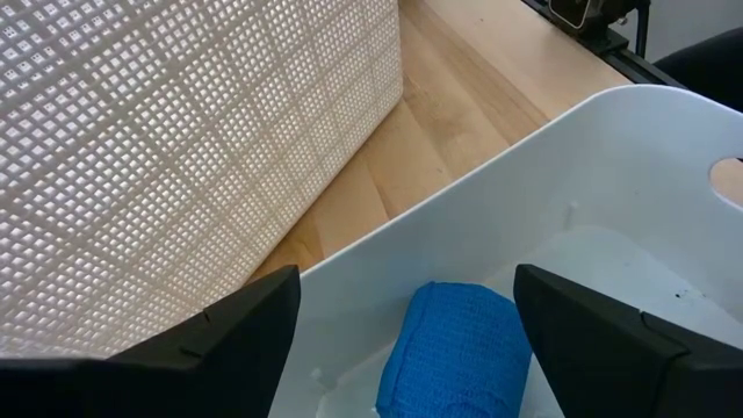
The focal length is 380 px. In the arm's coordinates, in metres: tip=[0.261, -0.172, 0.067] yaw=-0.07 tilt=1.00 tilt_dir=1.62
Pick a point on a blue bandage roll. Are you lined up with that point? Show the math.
Blue bandage roll: at (452, 347)
Spot straight below the gripper: (422, 327)
Gap right in the picture ≈ 0.010 m
Gap up in the picture ≈ -0.009 m
Picture right, in the arm's axes = (cos(yaw), sin(yaw)) = (cos(-0.07), sin(-0.07)) = (0.998, -0.070)
Picture up, in the arm's axes = (-sin(yaw), cos(yaw)) = (0.070, 0.998)
Move = gap right × picture right + gap up × picture up = 0.010 × (0.998, -0.070) + (-0.009) × (0.070, 0.998) = (0.009, -0.010) m
Target = tip + move = (0.261, -0.172) + (0.009, -0.010) = (0.270, -0.182) m
Distance to move = √(0.009² + (-0.010)²) = 0.013 m
Lined up (within 0.02 m)? 0.013 < 0.02, so yes
